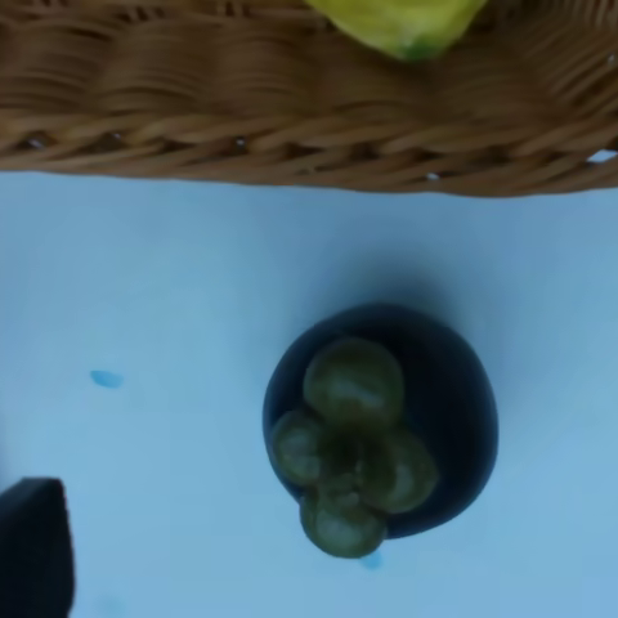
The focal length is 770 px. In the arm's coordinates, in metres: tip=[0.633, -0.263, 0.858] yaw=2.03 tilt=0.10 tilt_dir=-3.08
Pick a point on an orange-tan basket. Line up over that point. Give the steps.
Orange-tan basket: at (561, 95)
Spot straight below the gripper: (344, 375)
Offset right in the image: about 0.046 m
Offset up in the image: about 0.060 m
Image right, in the arm's axes = (cos(yaw), sin(yaw)) = (cos(2.03), sin(2.03)) = (-0.443, 0.896)
Image up, in the arm's axes = (-sin(yaw), cos(yaw)) = (-0.896, -0.443)
Move = offset right * image right + offset up * image up = 0.046 * (-0.443, 0.896) + 0.060 * (-0.896, -0.443) = (-0.074, 0.015) m
Goal = tip + move = (0.633, -0.263) + (-0.074, 0.015) = (0.559, -0.248) m
Length of the move = sqrt((-0.074)^2 + 0.015^2) = 0.076 m
Lined up before moving (within 0.02 m)? 0.076 >= 0.02, so no
